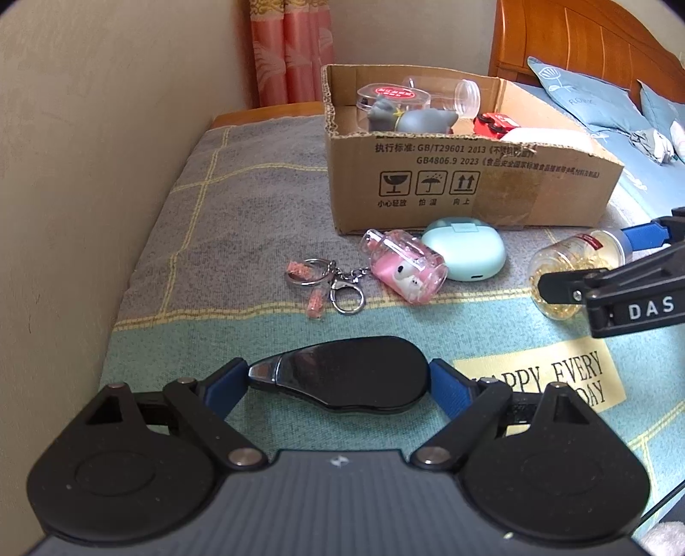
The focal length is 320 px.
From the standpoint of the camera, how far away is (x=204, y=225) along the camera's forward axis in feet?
0.776

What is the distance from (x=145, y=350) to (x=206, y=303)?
51 millimetres

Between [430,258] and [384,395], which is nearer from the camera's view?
[384,395]

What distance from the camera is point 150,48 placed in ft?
0.668

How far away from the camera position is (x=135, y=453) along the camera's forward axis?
0.172 ft

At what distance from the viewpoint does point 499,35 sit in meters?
0.862

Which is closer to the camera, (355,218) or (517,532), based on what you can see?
(517,532)

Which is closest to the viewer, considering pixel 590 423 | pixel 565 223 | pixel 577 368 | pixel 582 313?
pixel 590 423

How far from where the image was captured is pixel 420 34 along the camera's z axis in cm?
99.7

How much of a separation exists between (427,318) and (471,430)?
0.116 meters

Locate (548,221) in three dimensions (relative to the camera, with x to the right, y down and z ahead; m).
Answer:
(0.175, -0.055, 0.221)

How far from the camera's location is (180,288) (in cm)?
19.8

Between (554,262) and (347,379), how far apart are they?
13.9 centimetres

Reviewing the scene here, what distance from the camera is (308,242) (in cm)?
21.7

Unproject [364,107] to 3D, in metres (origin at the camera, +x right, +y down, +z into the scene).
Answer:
(0.025, -0.178, 0.281)

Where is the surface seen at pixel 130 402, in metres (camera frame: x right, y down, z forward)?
(-0.062, 0.034, 0.076)

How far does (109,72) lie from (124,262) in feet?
0.514

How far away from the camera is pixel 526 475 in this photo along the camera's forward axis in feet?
0.154

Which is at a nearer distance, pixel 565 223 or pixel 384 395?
pixel 384 395

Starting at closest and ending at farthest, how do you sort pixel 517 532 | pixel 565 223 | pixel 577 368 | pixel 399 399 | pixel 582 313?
1. pixel 517 532
2. pixel 399 399
3. pixel 577 368
4. pixel 582 313
5. pixel 565 223

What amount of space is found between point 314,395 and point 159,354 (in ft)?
0.350

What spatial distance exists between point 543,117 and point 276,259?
1.092ft

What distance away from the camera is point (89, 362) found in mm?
154
